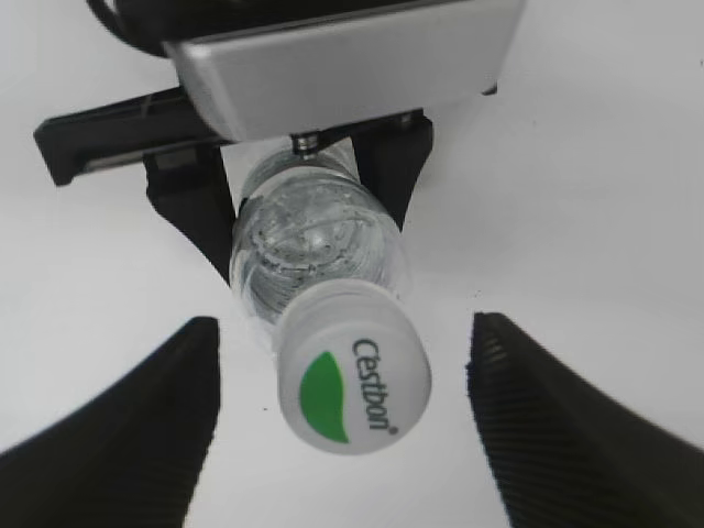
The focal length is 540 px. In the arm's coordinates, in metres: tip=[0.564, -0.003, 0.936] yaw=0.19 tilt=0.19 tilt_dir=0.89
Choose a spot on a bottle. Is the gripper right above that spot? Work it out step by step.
Bottle: pixel (319, 272)
Spot straight below the gripper: (349, 357)
Error right in the picture: about -0.003 m
Error up in the picture: about 0.010 m
Picture right, in the arm's axes = (cos(yaw), sin(yaw)) = (cos(0.19), sin(0.19)) = (0.982, 0.189)
Picture up, in the arm's axes = (-sin(yaw), cos(yaw)) = (-0.189, 0.982)
Move = error right * picture right + error up * picture up = -0.003 * (0.982, 0.189) + 0.010 * (-0.189, 0.982) = (-0.005, 0.009) m
Target = tip + move = (0.564, -0.003) + (-0.005, 0.009) = (0.559, 0.006) m
Length of the move = sqrt((-0.005)^2 + 0.009^2) = 0.010 m
Lined up (within 0.02 m)? 0.010 < 0.02, so yes
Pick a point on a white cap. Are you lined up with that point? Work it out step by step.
White cap: pixel (348, 347)
Spot straight below the gripper: (349, 357)
Error right in the picture: about -0.003 m
Error up in the picture: about 0.012 m
Picture right, in the arm's axes = (cos(yaw), sin(yaw)) = (cos(0.19), sin(0.19)) = (0.982, 0.189)
Picture up, in the arm's axes = (-sin(yaw), cos(yaw)) = (-0.189, 0.982)
Move = error right * picture right + error up * picture up = -0.003 * (0.982, 0.189) + 0.012 * (-0.189, 0.982) = (-0.005, 0.011) m
Target = tip + move = (0.564, -0.003) + (-0.005, 0.011) = (0.559, 0.008) m
Length of the move = sqrt((-0.005)^2 + 0.011^2) = 0.012 m
Lined up (within 0.02 m)? 0.012 < 0.02, so yes
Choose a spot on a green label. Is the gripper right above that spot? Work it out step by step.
Green label: pixel (323, 384)
Spot straight below the gripper: (349, 357)
Error right in the picture: about -0.007 m
Error up in the picture: about 0.003 m
Picture right, in the arm's axes = (cos(yaw), sin(yaw)) = (cos(0.19), sin(0.19)) = (0.982, 0.189)
Picture up, in the arm's axes = (-sin(yaw), cos(yaw)) = (-0.189, 0.982)
Move = error right * picture right + error up * picture up = -0.007 * (0.982, 0.189) + 0.003 * (-0.189, 0.982) = (-0.007, 0.002) m
Target = tip + move = (0.564, -0.003) + (-0.007, 0.002) = (0.557, -0.001) m
Length of the move = sqrt((-0.007)^2 + 0.002^2) = 0.007 m
Lined up (within 0.02 m)? 0.007 < 0.02, so yes
